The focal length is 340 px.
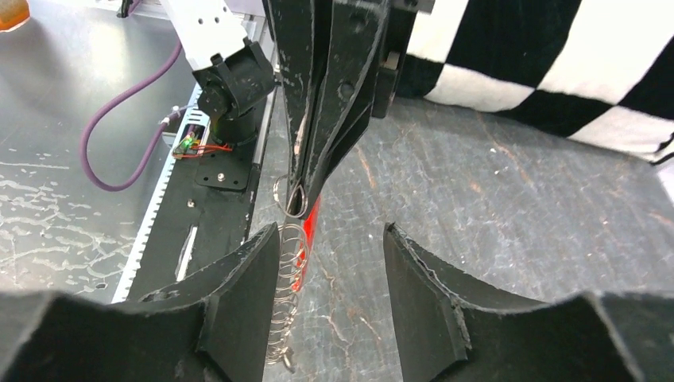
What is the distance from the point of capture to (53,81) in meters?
0.52

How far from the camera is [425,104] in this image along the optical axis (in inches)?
24.54

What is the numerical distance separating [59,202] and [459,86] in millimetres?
570

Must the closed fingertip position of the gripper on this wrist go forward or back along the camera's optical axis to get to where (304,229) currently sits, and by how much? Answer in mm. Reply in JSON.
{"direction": "forward", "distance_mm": 53}

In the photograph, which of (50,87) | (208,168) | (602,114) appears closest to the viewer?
(208,168)

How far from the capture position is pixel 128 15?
0.62m

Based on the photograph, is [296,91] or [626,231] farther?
[626,231]

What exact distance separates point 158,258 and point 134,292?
4.4 centimetres

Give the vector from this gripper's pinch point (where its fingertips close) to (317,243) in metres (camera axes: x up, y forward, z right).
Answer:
(-0.051, 0.300, -0.022)

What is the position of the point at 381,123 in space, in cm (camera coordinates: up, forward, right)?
(11.6, 58.2, 7.7)

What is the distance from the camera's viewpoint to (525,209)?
1.749 feet

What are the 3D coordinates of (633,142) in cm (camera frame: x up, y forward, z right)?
(8.8, 60.0, 52.4)

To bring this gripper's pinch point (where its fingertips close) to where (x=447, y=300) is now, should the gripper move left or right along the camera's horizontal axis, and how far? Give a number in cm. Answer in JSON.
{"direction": "right", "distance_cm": 2.4}

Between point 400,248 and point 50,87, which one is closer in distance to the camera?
point 400,248

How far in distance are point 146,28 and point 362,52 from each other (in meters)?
0.63

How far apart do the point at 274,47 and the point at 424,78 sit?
0.969 ft

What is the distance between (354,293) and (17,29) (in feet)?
2.25

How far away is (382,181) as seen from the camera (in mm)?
519

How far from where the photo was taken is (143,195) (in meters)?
0.45

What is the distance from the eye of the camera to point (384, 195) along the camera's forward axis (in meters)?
0.51

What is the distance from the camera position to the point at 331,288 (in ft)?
1.38

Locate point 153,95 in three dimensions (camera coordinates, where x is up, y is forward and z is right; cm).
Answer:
(15.3, 53.7, -28.7)

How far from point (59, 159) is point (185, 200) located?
0.589ft

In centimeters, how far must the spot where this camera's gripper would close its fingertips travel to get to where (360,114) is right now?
8.3

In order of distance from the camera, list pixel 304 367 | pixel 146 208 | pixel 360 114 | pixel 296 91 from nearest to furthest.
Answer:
pixel 296 91 → pixel 360 114 → pixel 304 367 → pixel 146 208

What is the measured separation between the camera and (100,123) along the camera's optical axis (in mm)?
493
